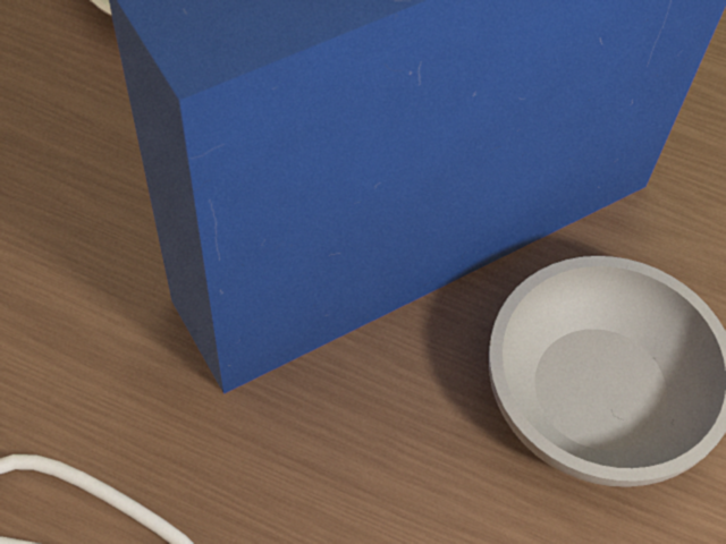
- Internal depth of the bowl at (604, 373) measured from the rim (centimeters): 2.3
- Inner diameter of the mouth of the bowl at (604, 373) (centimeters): 8.7
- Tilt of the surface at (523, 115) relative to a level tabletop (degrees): 90
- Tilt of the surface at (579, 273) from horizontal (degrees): 83
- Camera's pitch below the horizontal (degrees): 59
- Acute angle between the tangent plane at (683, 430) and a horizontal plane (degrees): 39
